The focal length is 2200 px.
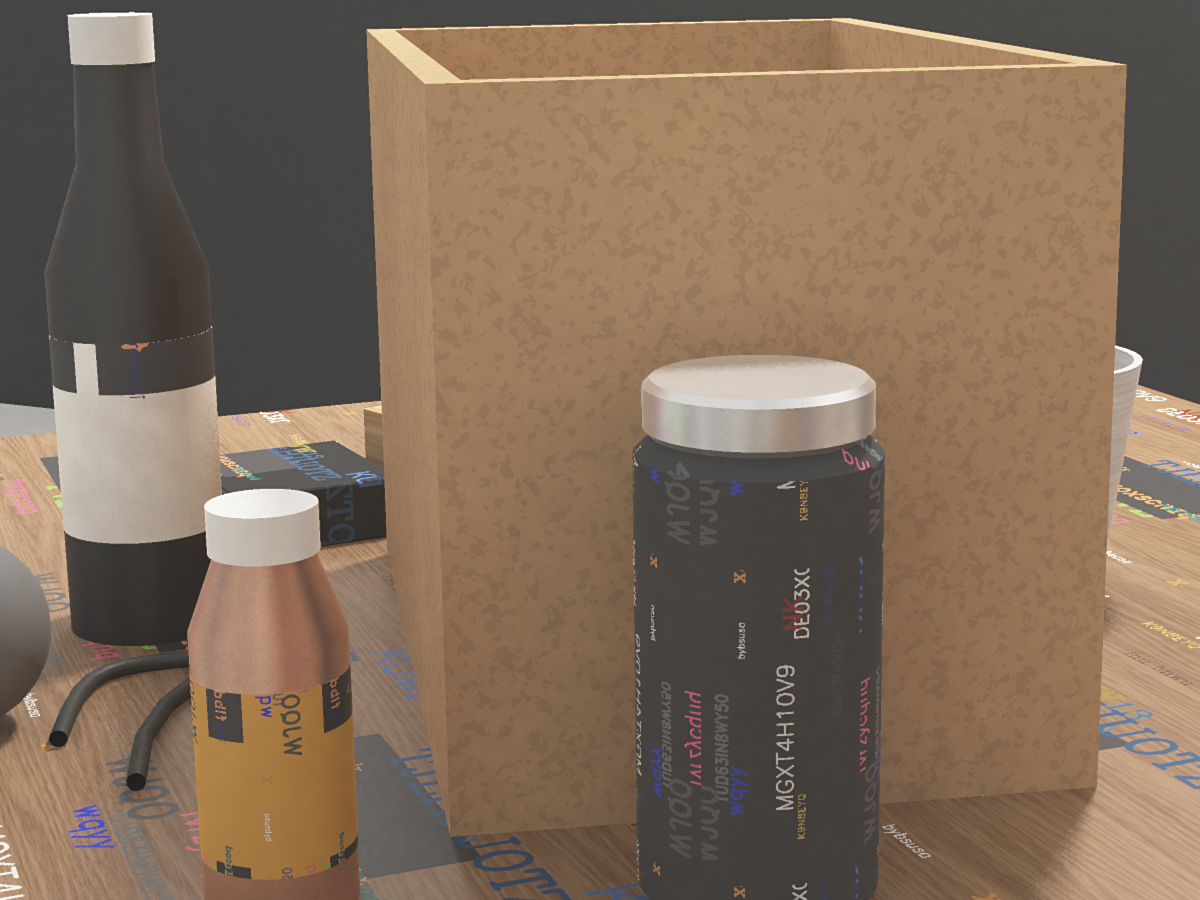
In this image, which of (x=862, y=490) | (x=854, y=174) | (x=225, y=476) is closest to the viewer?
(x=862, y=490)

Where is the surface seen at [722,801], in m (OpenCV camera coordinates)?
(0.032, 0.091, 0.568)

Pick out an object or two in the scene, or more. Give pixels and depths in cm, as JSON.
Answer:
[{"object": "jar", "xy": [758, 630], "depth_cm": 55.5}]

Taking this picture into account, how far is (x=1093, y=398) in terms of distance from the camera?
64.8 cm

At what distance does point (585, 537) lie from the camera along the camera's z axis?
63.4 centimetres

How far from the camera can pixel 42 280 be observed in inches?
197.54

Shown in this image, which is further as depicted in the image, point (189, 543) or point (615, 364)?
point (189, 543)

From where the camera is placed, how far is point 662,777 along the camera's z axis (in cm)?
57.8

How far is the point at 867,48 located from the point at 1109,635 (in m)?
0.24

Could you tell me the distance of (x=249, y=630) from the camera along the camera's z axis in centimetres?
57.3

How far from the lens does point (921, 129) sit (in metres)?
0.62

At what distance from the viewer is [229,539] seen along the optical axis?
57.3cm

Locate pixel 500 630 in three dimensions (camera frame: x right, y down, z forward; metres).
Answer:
(-0.029, 0.052, 0.637)

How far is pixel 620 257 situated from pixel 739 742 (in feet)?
0.47

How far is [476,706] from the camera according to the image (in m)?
0.64

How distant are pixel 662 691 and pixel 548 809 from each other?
96 millimetres

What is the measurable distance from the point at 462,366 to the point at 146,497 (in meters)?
0.24

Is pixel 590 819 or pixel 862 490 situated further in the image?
pixel 590 819
